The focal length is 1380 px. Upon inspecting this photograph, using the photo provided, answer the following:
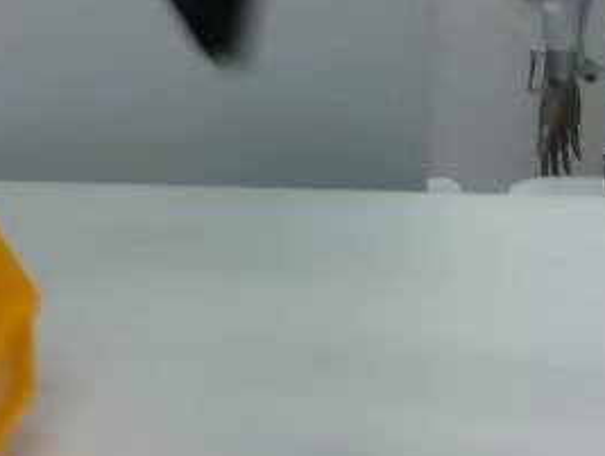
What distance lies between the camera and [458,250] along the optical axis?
2.422 feet

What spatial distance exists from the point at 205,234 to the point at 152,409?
208 millimetres

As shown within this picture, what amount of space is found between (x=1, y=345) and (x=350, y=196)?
0.370m

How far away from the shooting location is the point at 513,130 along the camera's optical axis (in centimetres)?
255.9

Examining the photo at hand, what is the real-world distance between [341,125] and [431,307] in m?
0.260

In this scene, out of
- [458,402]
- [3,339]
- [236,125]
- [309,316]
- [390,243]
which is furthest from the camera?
[236,125]

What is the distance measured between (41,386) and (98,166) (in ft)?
1.095

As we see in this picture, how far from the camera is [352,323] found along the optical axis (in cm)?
64.7

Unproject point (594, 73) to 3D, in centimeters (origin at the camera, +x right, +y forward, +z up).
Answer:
(44.3, 219.4, 23.6)

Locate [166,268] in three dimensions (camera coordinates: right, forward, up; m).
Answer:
(-0.070, 0.710, -0.021)

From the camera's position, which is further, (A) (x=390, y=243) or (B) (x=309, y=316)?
(A) (x=390, y=243)

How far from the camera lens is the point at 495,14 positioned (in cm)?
249.5

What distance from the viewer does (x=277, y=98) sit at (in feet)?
2.920

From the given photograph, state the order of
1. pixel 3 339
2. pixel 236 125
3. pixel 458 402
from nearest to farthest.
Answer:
pixel 3 339 → pixel 458 402 → pixel 236 125

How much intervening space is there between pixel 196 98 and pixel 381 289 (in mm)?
252

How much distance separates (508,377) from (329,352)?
77 millimetres

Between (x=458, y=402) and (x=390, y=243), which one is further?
(x=390, y=243)

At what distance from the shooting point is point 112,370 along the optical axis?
59.6 cm

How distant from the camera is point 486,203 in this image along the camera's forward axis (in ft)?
2.655

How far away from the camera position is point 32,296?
1.695 ft

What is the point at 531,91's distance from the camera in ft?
8.247

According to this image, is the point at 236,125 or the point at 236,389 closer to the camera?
the point at 236,389

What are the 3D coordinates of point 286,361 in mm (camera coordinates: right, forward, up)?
(-7, 607, -59)
